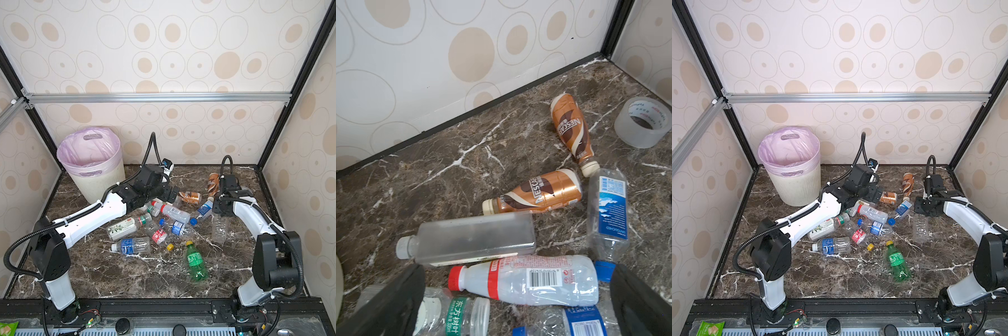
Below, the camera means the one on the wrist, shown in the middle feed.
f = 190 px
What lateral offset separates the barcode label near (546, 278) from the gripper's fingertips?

3.9 cm to the right

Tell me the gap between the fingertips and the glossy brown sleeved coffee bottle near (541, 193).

20.6 cm

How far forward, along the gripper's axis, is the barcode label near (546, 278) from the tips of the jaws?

9.7 cm

